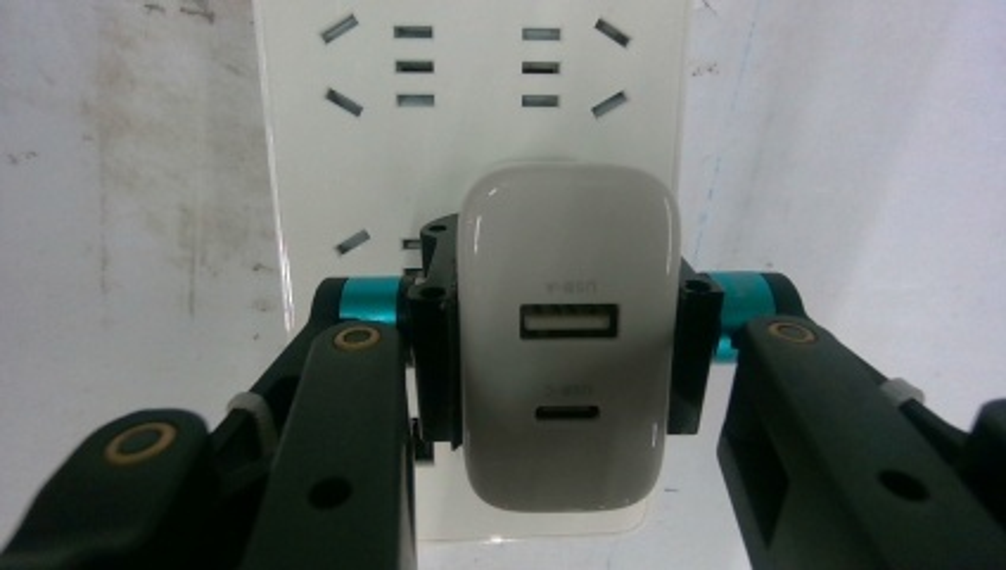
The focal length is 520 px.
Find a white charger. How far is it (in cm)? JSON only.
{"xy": [570, 231], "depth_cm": 8.2}
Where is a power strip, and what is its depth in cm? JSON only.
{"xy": [423, 89], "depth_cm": 10.4}
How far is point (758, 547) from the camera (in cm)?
7.0
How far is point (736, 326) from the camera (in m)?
0.090
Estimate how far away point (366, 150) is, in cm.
10.6
